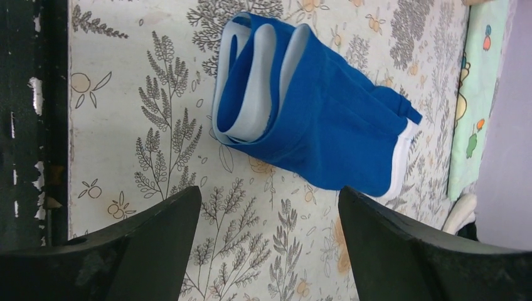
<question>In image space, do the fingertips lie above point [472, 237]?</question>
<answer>yes</answer>
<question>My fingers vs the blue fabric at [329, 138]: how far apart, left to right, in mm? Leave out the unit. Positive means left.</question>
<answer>-47</answer>
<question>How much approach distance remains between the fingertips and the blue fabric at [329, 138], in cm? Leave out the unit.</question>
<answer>5.8</answer>
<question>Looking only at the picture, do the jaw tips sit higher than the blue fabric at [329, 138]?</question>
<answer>no</answer>
